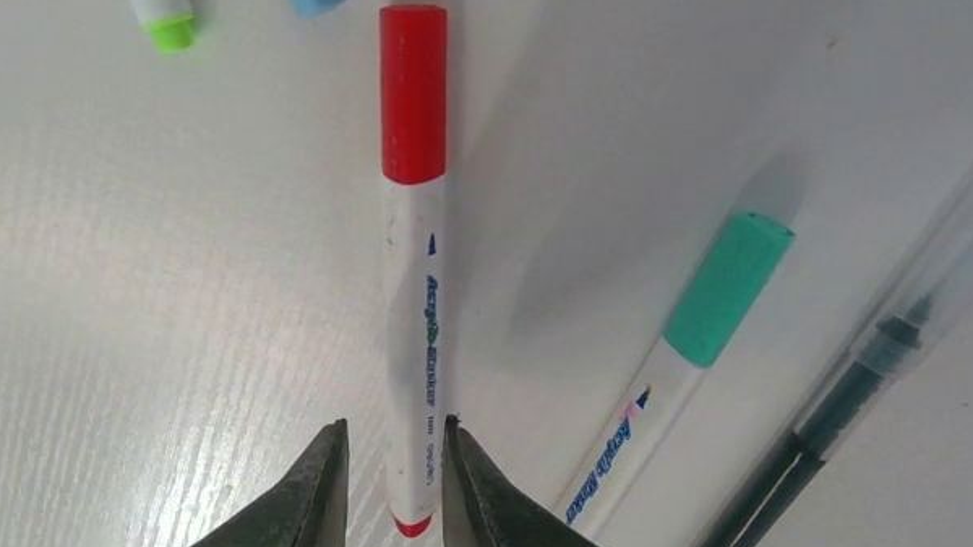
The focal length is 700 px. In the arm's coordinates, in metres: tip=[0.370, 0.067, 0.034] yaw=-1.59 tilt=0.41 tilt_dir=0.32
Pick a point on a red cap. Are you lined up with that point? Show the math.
Red cap: pixel (414, 25)
Going straight down, the gripper lands at: (408, 386)
Error right in the picture: about 0.001 m
Error up in the picture: about 0.079 m
Picture right, in the arm's axes = (cos(yaw), sin(yaw)) = (cos(-1.59), sin(-1.59)) = (-0.019, -1.000)
Picture up, in the arm's axes = (-sin(yaw), cos(yaw)) = (1.000, -0.019)
Move = error right * picture right + error up * picture up = 0.001 * (-0.019, -1.000) + 0.079 * (1.000, -0.019) = (0.079, -0.003) m
Target = tip + move = (0.370, 0.067) + (0.079, -0.003) = (0.449, 0.064) m
Distance to move = sqrt(0.079^2 + (-0.003)^2) = 0.079 m
Lined up (within 0.02 m)? 0.079 >= 0.02, so no
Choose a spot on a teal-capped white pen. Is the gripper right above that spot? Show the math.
Teal-capped white pen: pixel (748, 250)
Going straight down, the gripper lands at: (408, 386)
Error right in the picture: about 0.067 m
Error up in the picture: about 0.039 m
Picture right, in the arm's axes = (cos(yaw), sin(yaw)) = (cos(-1.59), sin(-1.59)) = (-0.019, -1.000)
Picture up, in the arm's axes = (-sin(yaw), cos(yaw)) = (1.000, -0.019)
Move = error right * picture right + error up * picture up = 0.067 * (-0.019, -1.000) + 0.039 * (1.000, -0.019) = (0.038, -0.068) m
Target = tip + move = (0.370, 0.067) + (0.038, -0.068) = (0.408, -0.001) m
Distance to move = sqrt(0.038^2 + (-0.068)^2) = 0.078 m
Lined up (within 0.02 m)? 0.078 >= 0.02, so no
